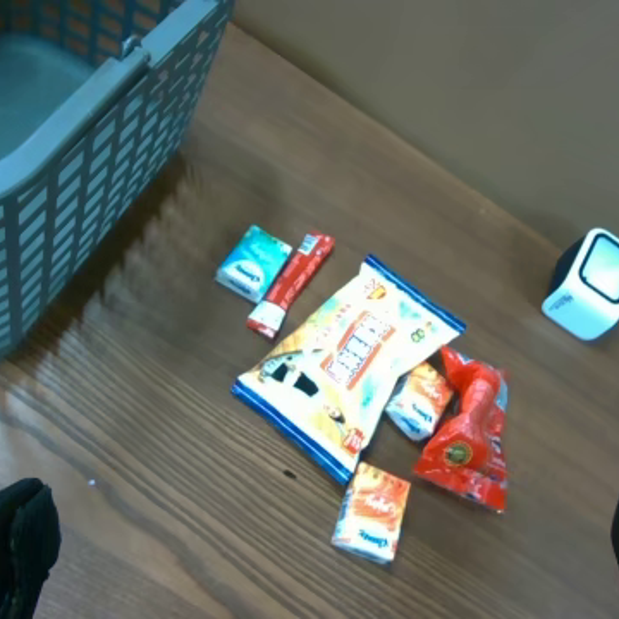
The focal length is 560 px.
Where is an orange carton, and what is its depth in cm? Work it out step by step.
Pixel: (372, 514)
Opposite edges: (361, 553), (385, 473)
Size in the image = √((385 − 361)² + (553 − 473)²) = 84 px
True size ≈ 7.3 cm
Distance from the camera = focal length × true size ÷ size in the image = 560 × 7.3 ÷ 84 = 48.7 cm
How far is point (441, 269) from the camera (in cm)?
71.5
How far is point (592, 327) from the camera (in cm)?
72.7
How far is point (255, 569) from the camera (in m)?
0.462
